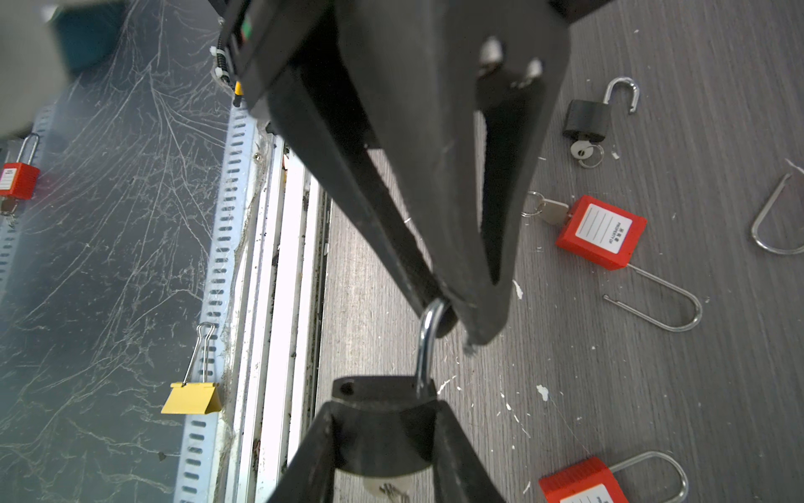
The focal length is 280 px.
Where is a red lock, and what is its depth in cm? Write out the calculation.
Pixel: (601, 233)
Endpoints: (589, 259), (613, 206)
Apparent size = sqrt((613 - 589)^2 + (259 - 206)^2) = 58 px
Actual size ≈ 4.1 cm
Depth = focal length * actual size / apparent size = 280 * 4.1 / 58 = 19.8 cm
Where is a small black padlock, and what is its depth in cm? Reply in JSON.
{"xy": [587, 119], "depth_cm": 23.8}
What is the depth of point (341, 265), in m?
0.28
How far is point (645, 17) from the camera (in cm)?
25.4
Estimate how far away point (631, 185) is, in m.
0.23
